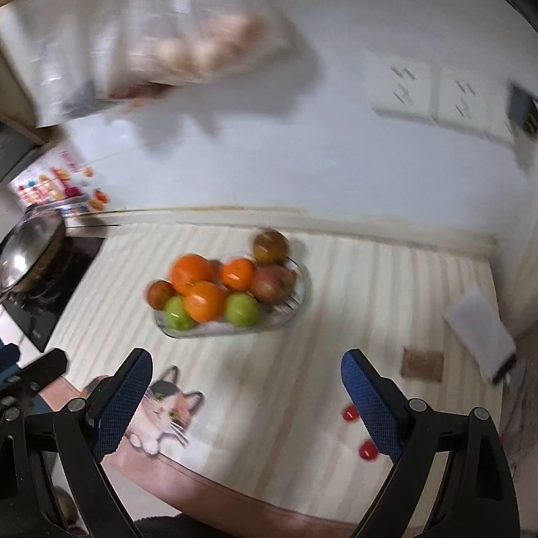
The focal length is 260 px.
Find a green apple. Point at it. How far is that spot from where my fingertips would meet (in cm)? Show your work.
Where the fingertips would meet: at (246, 351), depth ≈ 12.9 cm
Green apple: at (241, 311), depth ≈ 37.0 cm
Ahead = object depth - fingertip depth = 37.0 - 12.9 = 24.1 cm
Right of the fingertips ≈ -0.5 cm
Down from the fingertips ≈ 0.7 cm
Straight-line distance = sqrt(ahead^2 + right^2 + down^2) = sqrt(24.1^2 + (-0.5)^2 + 0.7^2) = 24.1 cm
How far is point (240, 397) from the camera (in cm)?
35.6
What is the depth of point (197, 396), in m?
0.372
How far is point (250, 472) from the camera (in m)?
0.285
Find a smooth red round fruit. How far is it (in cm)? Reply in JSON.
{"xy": [368, 451], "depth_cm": 25.1}
